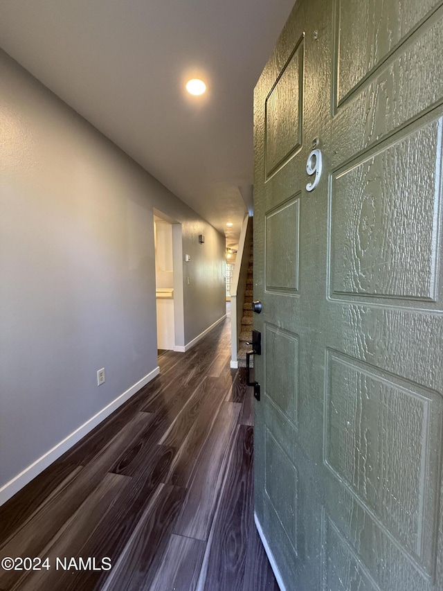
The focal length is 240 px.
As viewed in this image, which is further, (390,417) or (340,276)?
(340,276)

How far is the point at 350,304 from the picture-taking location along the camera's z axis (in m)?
0.54

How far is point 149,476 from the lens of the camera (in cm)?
144

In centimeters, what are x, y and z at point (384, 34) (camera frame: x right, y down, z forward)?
(30, -48, 44)

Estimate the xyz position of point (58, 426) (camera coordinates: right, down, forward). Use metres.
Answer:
(-1.10, 0.88, 1.60)

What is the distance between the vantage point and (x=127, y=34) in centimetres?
117

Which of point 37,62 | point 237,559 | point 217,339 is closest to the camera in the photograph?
point 237,559

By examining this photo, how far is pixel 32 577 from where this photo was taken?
96 centimetres

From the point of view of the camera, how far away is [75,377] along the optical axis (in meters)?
1.74

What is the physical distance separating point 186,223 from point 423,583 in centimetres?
400

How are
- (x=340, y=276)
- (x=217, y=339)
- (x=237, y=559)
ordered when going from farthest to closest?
(x=217, y=339), (x=237, y=559), (x=340, y=276)

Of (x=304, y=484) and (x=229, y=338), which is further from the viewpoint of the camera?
(x=229, y=338)

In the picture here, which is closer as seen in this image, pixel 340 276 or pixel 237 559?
pixel 340 276

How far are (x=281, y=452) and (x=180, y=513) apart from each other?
750mm

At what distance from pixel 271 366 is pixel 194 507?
927 mm

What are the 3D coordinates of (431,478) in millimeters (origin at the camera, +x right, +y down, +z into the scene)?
(325, 283, 366)

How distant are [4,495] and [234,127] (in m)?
2.80

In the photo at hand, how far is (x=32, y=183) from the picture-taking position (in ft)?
4.67

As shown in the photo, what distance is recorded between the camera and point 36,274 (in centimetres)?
144

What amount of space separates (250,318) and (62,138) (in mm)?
3104

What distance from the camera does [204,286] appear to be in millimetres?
5020

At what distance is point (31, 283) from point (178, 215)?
245 centimetres

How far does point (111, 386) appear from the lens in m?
2.13
